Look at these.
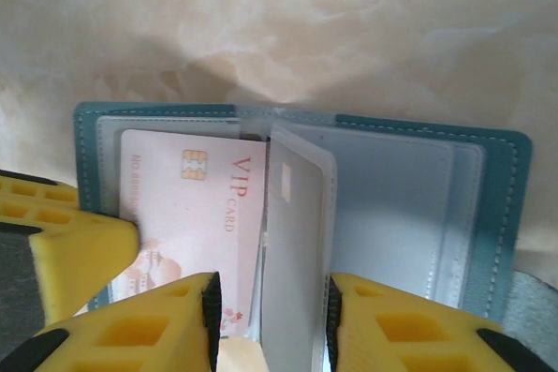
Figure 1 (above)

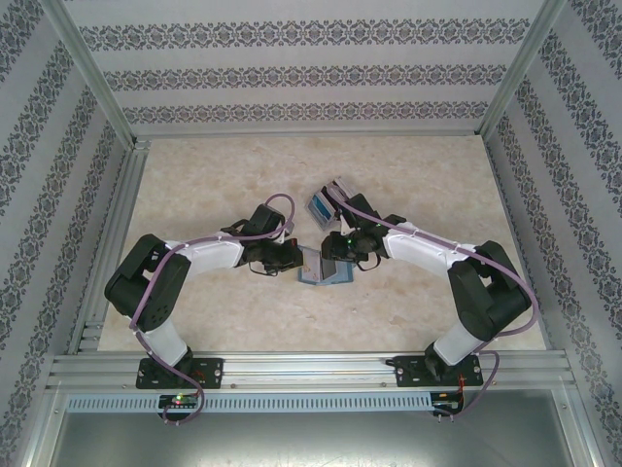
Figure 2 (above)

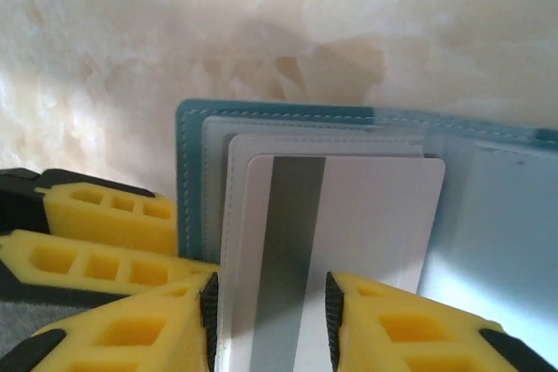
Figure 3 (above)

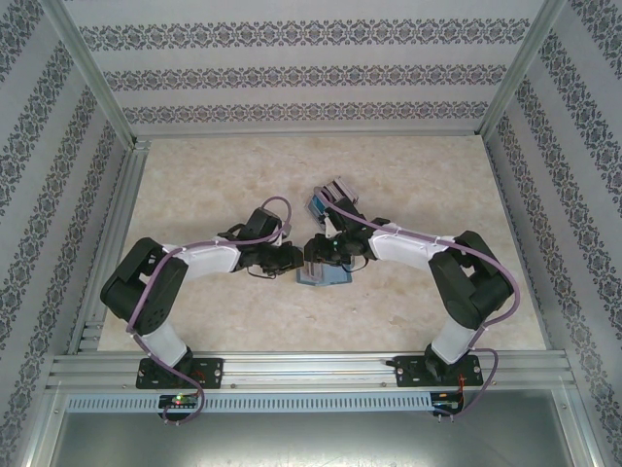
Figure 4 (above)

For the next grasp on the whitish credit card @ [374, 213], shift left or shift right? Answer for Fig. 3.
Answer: right
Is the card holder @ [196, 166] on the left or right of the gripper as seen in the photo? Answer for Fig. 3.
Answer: left
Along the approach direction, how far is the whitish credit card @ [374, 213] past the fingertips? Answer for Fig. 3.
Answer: about 0.012 m
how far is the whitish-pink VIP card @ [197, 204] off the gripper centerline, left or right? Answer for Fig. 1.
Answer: left 0.028 m
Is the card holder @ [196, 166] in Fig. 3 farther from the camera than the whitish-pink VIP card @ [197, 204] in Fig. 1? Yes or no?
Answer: no
